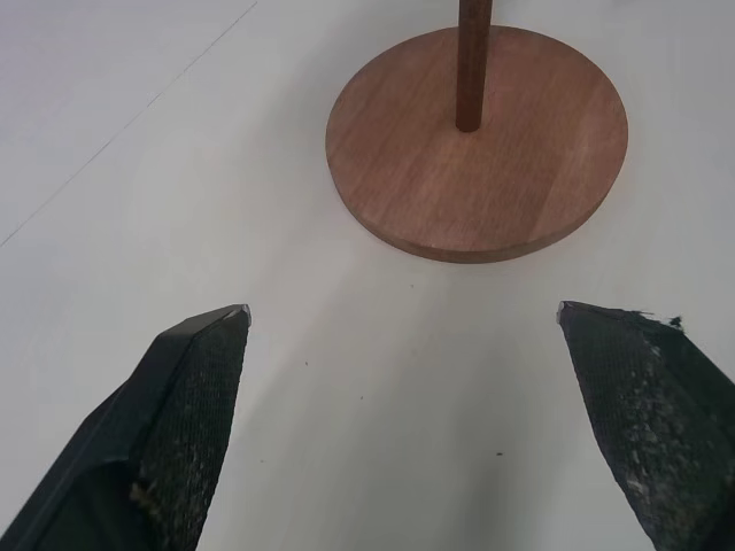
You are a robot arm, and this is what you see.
So which is further, pixel (393, 225) or pixel (340, 475)?
pixel (393, 225)
What's the z-distance of pixel (357, 247) from the camera?
0.202 meters
How far back from the lens is pixel (322, 520)?
0.149 meters
Give me the range from the camera to pixel (424, 176).
0.196 meters
Can you tell how far pixel (426, 240) is from the camera?
0.182 meters
What is the depth value of pixel (377, 447)?
0.159 meters
How much distance lies between pixel (322, 520) and pixel (426, 240), point to point?
0.108 meters
